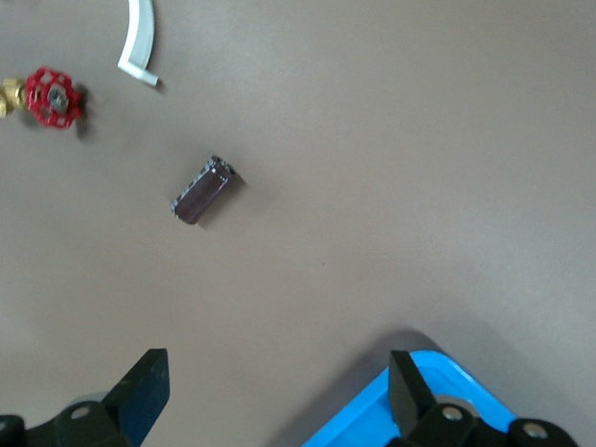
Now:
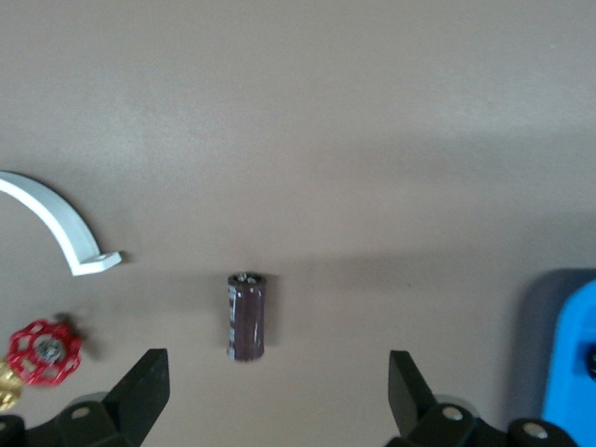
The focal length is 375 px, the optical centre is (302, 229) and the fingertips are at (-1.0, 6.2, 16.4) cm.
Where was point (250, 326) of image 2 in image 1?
[203, 198]
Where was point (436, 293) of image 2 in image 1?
[336, 284]
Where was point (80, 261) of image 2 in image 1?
[129, 59]
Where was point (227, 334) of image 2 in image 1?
[181, 190]
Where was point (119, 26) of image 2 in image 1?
out of view
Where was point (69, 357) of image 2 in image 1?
[65, 117]
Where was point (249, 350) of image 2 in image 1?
[187, 212]
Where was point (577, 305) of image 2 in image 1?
[416, 359]
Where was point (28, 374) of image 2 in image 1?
[32, 98]
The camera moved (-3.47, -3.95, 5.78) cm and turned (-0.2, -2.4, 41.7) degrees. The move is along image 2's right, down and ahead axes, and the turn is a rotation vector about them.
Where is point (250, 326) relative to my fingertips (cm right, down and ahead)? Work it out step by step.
Match in image 1: (203, 198)
Lens distortion: small
With the camera's turn undone = (203, 198) rotated by (0.2, 2.4, -41.7) degrees = (222, 265)
Shift in y = 265 - 326 = -61 px
Pixels from centre = 265 - 229 = 36 px
Depth = (focal length · move down - pixels from centre · move ahead) / shift = (375 · (-3.95) - 36 · 5.78) / (-61) = (-1481.25 - 208.08) / (-61) = -1689.33 / (-61) = 27.7 cm
Right of the camera = (x - centre x) · depth / focal length = (250 - 302) · 27.7 / 375 = -3.8 cm
Down from the camera = (y - centre y) · depth / focal length = (326 - 229) · 27.7 / 375 = 7.2 cm
Offset = (right, down, depth) - fingertips = (-3.8, 7.2, 27.7) - (-1.0, 6.2, 16.4) = (-2.8, 1.0, 11.3) cm
Between the fingers? no
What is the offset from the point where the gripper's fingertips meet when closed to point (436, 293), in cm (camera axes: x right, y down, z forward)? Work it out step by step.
Match in image 1: (336, 284)
Lens distortion: small
With the camera's turn undone = (336, 284) rotated by (0.2, 2.4, -41.7) degrees = (378, 241)
Shift in x = 378 - 436 = -58 px
Pixels from centre = 378 - 302 = 76 px
Depth = (focal length · move right - pixels from centre · move ahead) / shift = (375 · (-3.47) - 76 · 5.78) / (-58) = (-1301.25 - 439.28) / (-58) = -1740.53 / (-58) = 30.0 cm
Right of the camera = (x - centre x) · depth / focal length = (436 - 302) · 30.0 / 375 = 10.7 cm
Down from the camera = (y - centre y) · depth / focal length = (293 - 229) · 30.0 / 375 = 5.1 cm
Offset = (right, down, depth) - fingertips = (10.7, 5.1, 30.0) - (-1.0, 6.2, 16.4) = (11.7, -1.1, 13.6) cm
Between the fingers? no
